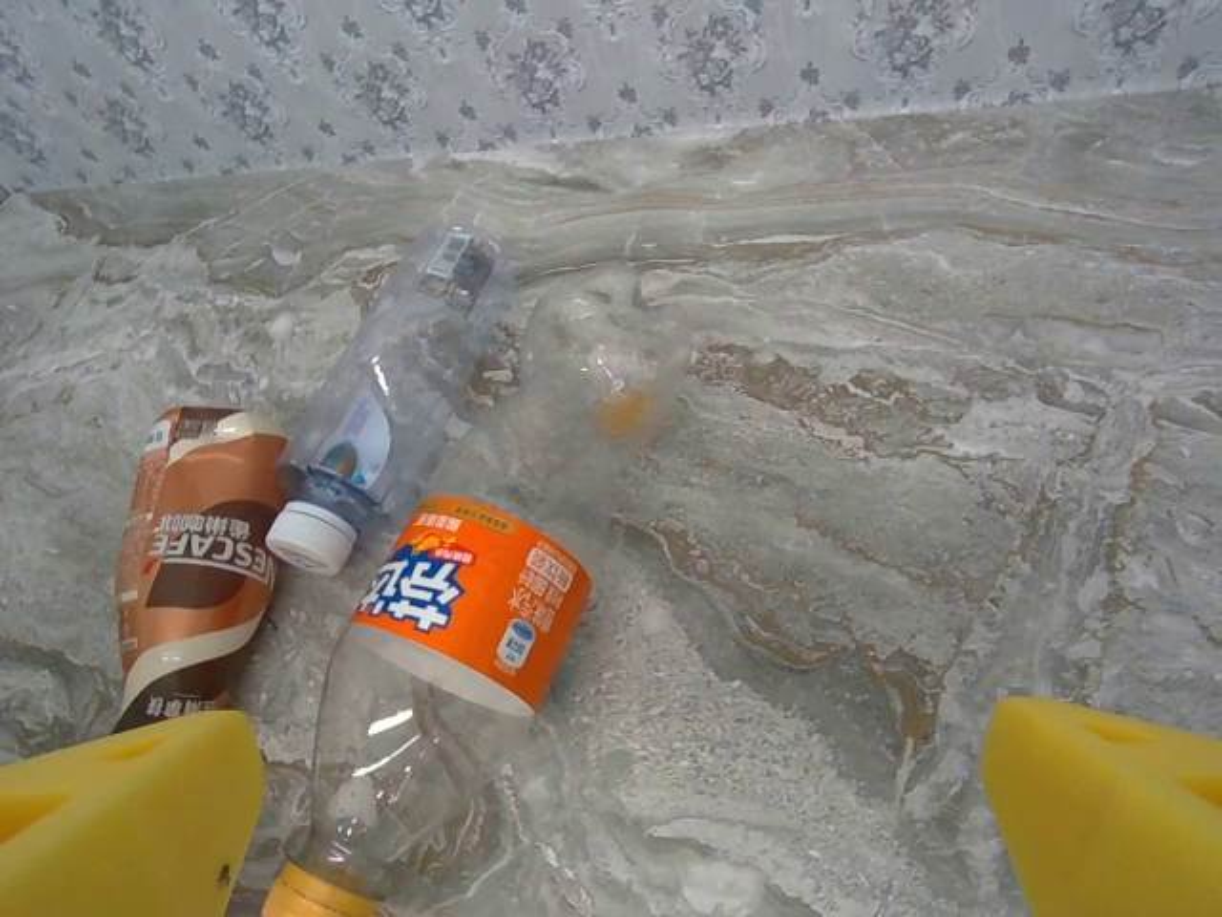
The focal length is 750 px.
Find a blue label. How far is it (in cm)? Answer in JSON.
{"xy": [367, 438], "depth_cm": 31.7}
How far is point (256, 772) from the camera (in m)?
0.095
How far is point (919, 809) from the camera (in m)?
0.229
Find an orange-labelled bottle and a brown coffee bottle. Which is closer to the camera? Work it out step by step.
Orange-labelled bottle: pixel (468, 602), depth ≈ 22.9 cm
Brown coffee bottle: pixel (193, 575), depth ≈ 28.1 cm
Comparison: 22.9 < 28.1
Answer: orange-labelled bottle
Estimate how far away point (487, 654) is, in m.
0.226
